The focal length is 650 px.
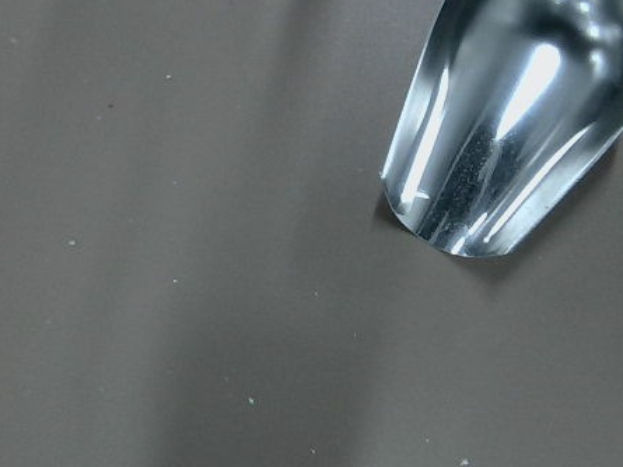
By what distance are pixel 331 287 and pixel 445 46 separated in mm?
125

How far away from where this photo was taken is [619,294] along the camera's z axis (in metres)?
0.30

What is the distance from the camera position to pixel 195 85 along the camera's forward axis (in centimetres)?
33.2

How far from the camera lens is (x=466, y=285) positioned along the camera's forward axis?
0.31 metres

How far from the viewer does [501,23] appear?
284 mm

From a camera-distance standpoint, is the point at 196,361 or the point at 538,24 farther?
the point at 196,361

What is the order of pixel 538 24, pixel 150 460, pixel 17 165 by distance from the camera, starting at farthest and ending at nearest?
1. pixel 17 165
2. pixel 150 460
3. pixel 538 24

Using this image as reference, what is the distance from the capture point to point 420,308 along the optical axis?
30.9cm

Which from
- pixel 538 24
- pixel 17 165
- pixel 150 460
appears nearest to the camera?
pixel 538 24

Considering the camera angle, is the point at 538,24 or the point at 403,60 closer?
the point at 538,24

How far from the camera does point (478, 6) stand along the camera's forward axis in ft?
0.92

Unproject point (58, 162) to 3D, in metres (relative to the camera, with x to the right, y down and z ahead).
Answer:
(-0.128, -0.036, 0.337)

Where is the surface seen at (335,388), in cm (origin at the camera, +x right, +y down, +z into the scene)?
(1.1, 7.3, 31.0)

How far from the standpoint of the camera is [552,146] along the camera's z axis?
28.1cm

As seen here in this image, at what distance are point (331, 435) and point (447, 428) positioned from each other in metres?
0.06

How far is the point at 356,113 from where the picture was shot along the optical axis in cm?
32.1

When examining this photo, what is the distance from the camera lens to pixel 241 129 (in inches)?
12.89

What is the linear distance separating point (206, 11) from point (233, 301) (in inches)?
5.89

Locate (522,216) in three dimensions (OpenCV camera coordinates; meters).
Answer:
(0.094, -0.008, 0.282)

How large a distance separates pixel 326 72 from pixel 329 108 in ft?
0.06

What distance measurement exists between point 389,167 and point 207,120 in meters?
0.10

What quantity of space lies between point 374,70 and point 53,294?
195 mm
